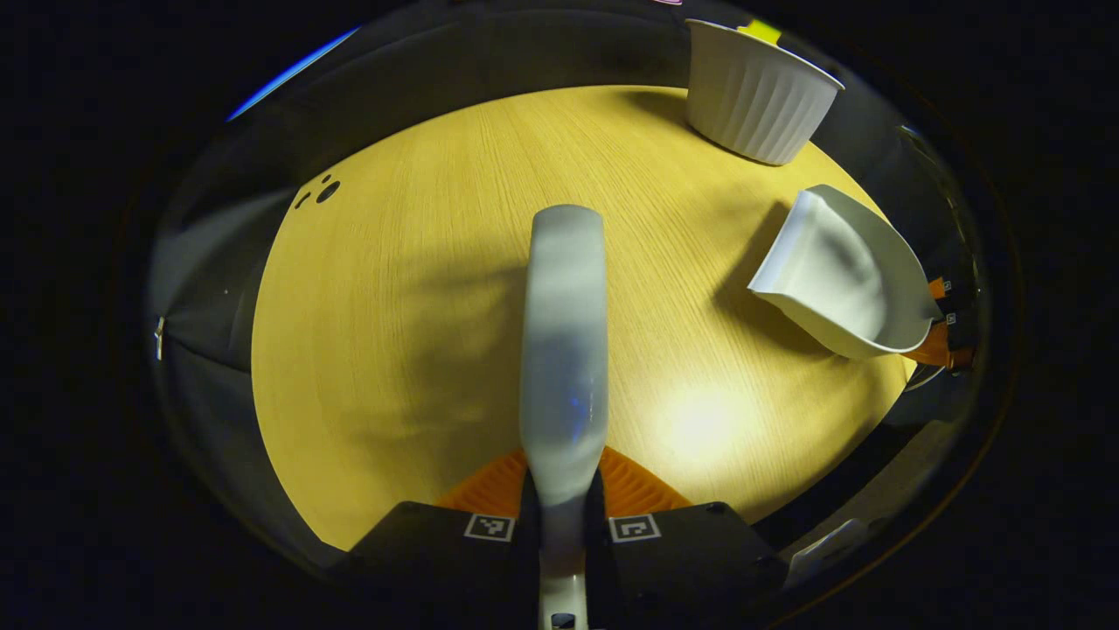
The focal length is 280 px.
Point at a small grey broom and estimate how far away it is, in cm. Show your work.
Location: (564, 351)
Opposite edges: (519, 417), (608, 417)
Apparent size = 608 - 519 = 89 px
True size ~ 3.1 cm
Depth = focal length * true size / apparent size = 280 * 3.1 / 89 = 9.8 cm
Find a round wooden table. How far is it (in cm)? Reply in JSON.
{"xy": [393, 306], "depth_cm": 18.9}
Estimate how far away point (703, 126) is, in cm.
21.5
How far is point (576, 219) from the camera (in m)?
0.113
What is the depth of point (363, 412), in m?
0.165
